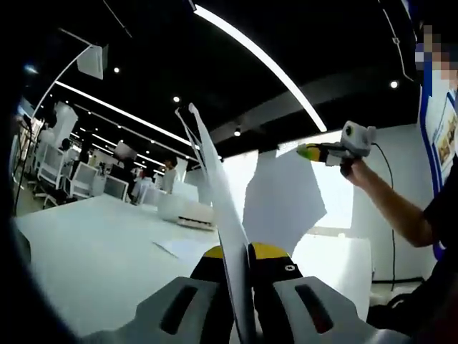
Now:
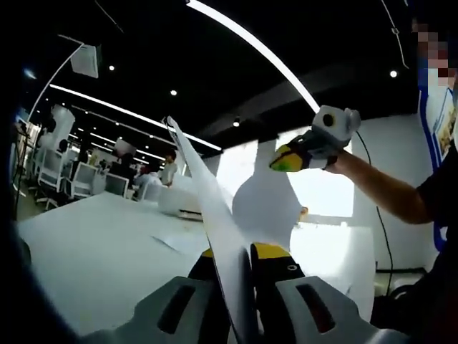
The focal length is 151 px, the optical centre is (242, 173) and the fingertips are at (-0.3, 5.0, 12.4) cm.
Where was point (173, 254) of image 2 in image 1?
[172, 260]
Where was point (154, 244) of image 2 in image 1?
[153, 248]
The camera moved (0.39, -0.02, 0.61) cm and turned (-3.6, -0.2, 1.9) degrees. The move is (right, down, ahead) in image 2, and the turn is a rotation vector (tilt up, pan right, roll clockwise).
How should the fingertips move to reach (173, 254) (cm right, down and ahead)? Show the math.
Same point in image 1: (172, 260)
Lens distortion: too large to triangulate
Depth ≈ 24.2 cm
Right of the camera ≈ -13.5 cm
Down from the camera ≈ 15.9 cm
From the fingertips = (right, down, depth) − fingertips = (-13.5, 15.9, 24.2) − (-0.3, 5.0, 12.4) = (-13.2, 10.9, 11.8) cm
Between the fingers? no
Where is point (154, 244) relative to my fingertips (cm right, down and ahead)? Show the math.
Same point in image 1: (153, 248)
Lens distortion: too large to triangulate
Depth ≈ 26.5 cm
Right of the camera ≈ -19.3 cm
Down from the camera ≈ 15.6 cm
From the fingertips = (right, down, depth) − fingertips = (-19.3, 15.6, 26.5) − (-0.3, 5.0, 12.4) = (-19.0, 10.6, 14.1) cm
Between the fingers? no
